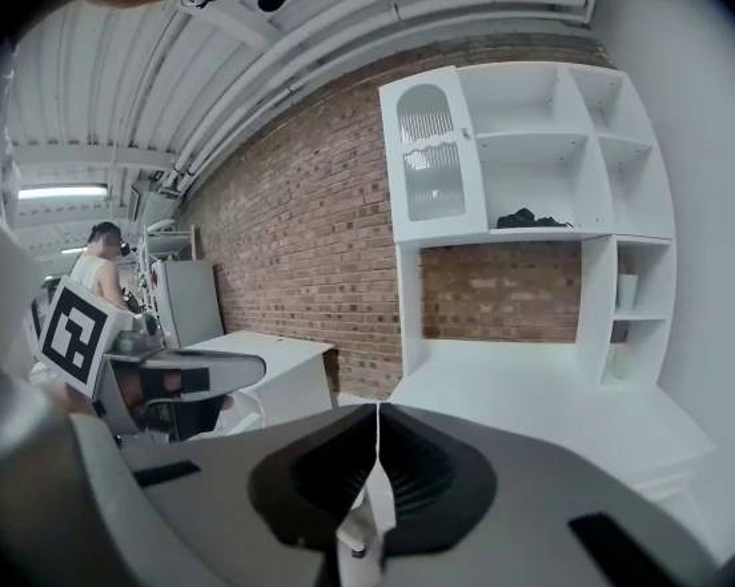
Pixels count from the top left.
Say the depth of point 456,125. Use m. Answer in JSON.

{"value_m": 0.512}

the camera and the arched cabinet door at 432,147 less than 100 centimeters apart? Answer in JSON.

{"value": true}

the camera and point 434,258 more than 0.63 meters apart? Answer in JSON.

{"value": true}

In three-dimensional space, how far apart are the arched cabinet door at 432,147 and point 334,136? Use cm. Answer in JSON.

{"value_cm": 83.5}

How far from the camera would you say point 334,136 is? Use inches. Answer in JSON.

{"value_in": 42.8}

